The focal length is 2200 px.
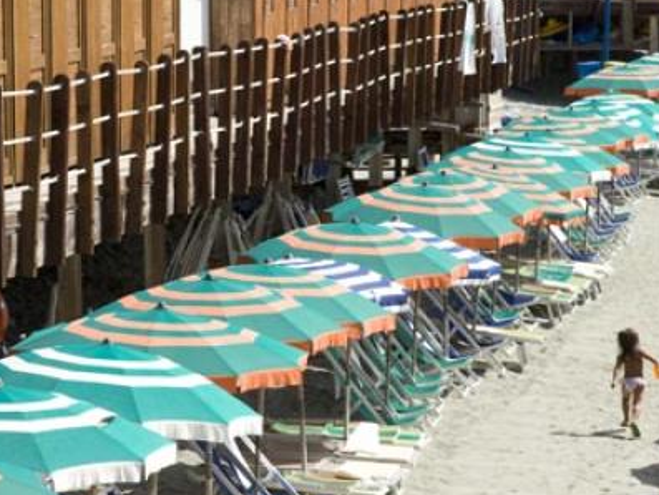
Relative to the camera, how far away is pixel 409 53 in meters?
27.9

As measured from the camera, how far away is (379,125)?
2625cm

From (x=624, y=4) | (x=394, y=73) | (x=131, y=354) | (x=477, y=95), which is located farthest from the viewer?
(x=624, y=4)

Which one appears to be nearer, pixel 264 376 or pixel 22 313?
pixel 264 376

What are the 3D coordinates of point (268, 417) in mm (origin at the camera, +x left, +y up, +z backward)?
(521, -1444, -18646)

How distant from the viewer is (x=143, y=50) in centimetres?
2014

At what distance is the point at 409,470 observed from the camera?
16.4 metres

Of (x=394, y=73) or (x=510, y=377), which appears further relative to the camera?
(x=394, y=73)

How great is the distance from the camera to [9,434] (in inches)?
436

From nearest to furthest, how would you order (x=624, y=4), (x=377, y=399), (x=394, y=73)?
(x=377, y=399), (x=394, y=73), (x=624, y=4)

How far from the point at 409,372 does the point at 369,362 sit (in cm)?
62

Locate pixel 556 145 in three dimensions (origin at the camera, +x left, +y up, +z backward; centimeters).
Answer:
(-264, 118, -2551)

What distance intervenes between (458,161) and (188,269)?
143 inches

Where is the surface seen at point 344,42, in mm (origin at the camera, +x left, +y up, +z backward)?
(-172, 2360, -25316)

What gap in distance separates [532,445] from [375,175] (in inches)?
531

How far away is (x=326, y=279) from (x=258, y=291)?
965 mm

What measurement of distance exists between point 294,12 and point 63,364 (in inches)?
499

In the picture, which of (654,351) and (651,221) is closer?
(654,351)

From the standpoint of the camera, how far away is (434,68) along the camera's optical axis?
95.7 feet

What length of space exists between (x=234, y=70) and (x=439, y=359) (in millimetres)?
3339

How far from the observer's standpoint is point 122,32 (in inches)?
766

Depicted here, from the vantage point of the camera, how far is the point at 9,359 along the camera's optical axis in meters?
12.9

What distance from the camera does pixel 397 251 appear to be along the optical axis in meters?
18.1
